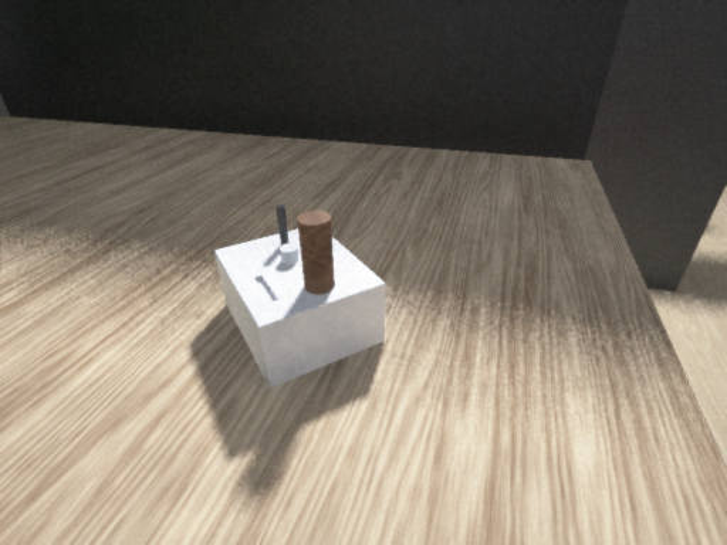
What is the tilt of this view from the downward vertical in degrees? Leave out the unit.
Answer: 57
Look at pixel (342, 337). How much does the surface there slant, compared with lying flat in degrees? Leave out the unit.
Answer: 90
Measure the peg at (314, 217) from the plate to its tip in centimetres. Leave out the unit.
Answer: 4.1
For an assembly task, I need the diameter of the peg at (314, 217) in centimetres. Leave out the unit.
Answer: 1.7
